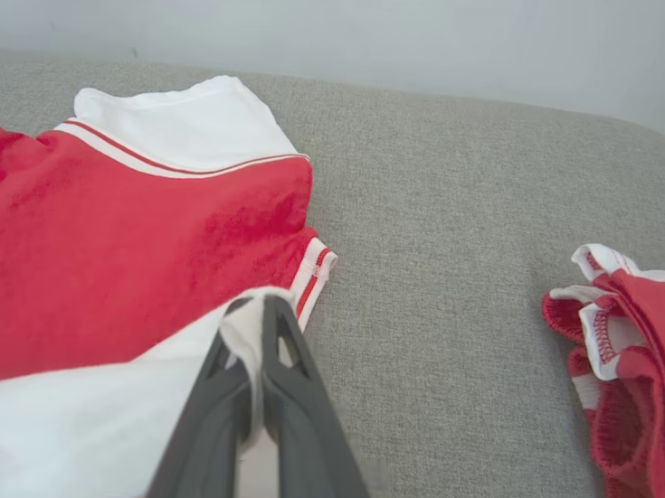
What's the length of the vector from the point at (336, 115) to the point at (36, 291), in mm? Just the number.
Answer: 225
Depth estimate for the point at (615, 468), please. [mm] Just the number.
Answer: 182
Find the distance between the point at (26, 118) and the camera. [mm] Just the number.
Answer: 277
